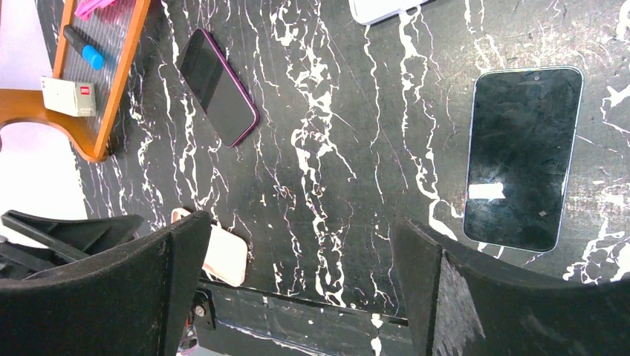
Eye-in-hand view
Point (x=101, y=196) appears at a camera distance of 0.635 m.
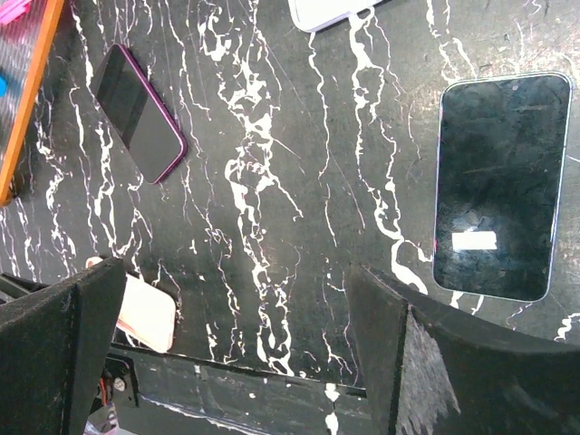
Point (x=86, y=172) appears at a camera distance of 0.475 m.
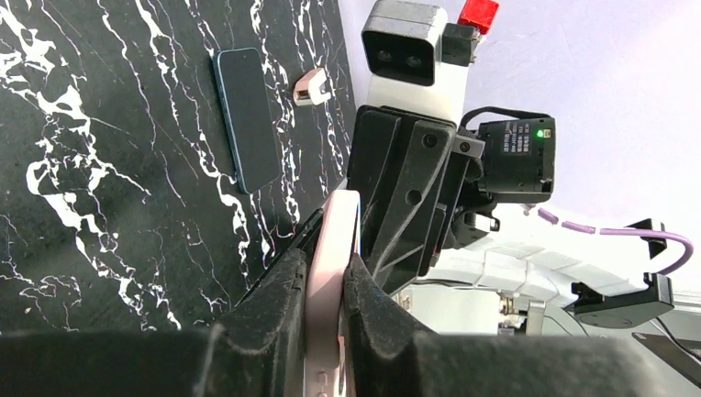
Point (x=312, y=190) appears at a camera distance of 0.572 m.
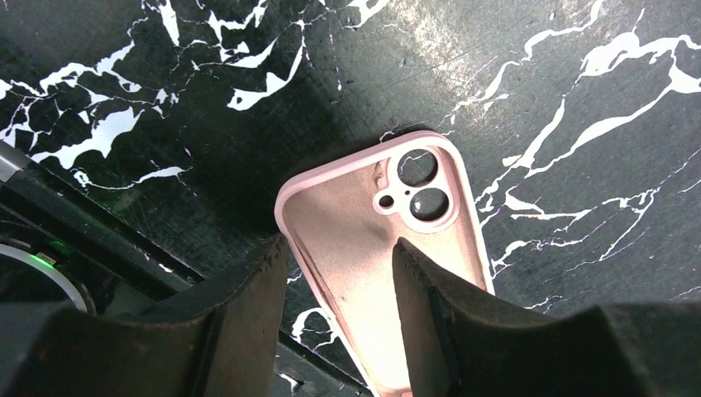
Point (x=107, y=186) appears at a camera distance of 0.141 m.
